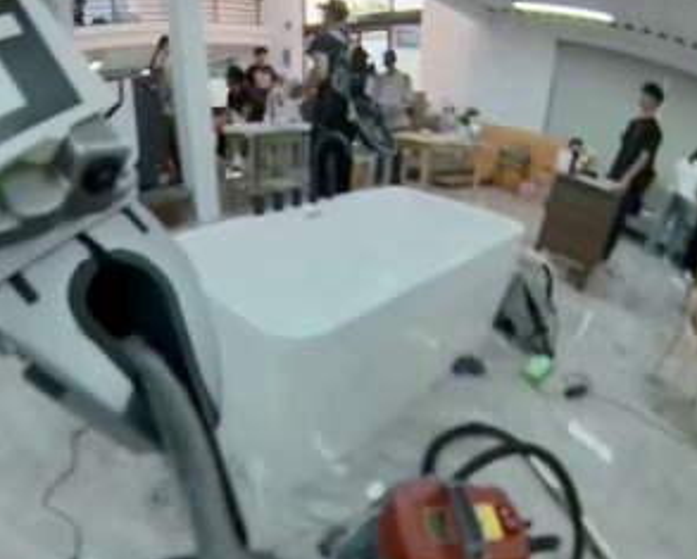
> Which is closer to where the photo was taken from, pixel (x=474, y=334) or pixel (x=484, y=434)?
pixel (x=484, y=434)
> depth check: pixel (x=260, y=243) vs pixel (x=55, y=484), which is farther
pixel (x=260, y=243)
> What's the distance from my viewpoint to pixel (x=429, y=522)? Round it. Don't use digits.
fifty centimetres
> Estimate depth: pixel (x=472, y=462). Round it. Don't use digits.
eighty-eight centimetres
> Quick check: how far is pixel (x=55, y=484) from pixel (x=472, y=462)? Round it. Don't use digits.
one hundred twenty-six centimetres
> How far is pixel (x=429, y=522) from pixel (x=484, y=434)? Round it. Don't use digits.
eighty-six centimetres
